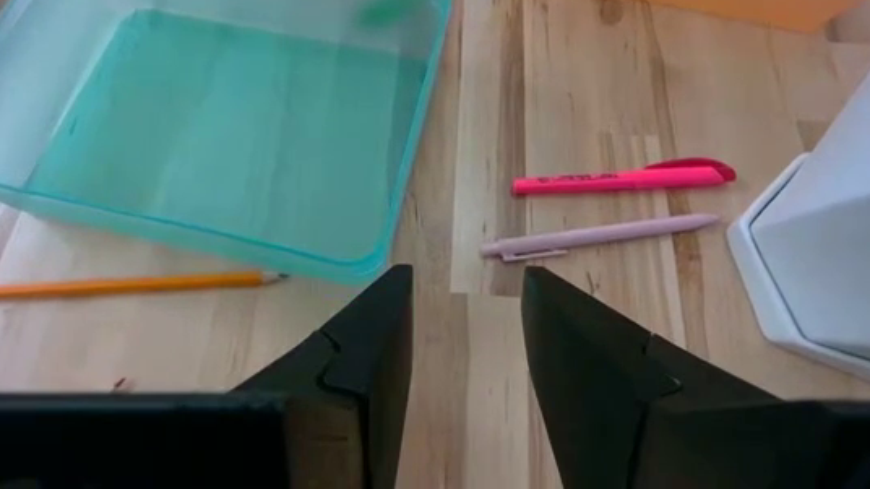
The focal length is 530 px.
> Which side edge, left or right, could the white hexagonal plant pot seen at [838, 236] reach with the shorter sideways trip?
Right.
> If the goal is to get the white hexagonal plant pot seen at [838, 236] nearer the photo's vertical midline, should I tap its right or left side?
Right.
